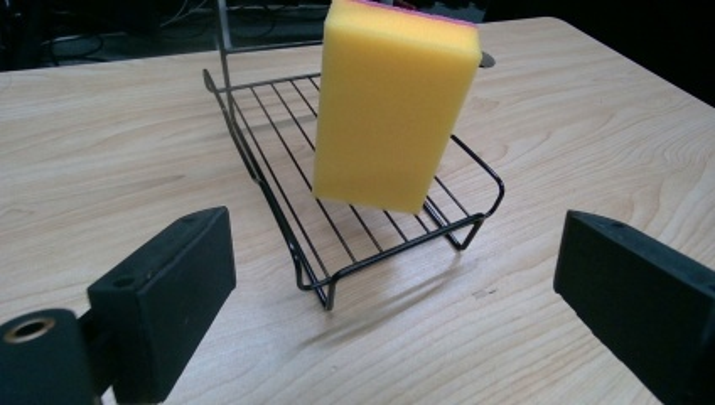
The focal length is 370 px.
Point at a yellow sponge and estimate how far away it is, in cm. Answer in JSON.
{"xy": [400, 54], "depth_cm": 15.9}
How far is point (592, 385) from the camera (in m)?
0.215
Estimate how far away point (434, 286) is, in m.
0.244
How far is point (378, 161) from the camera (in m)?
0.202
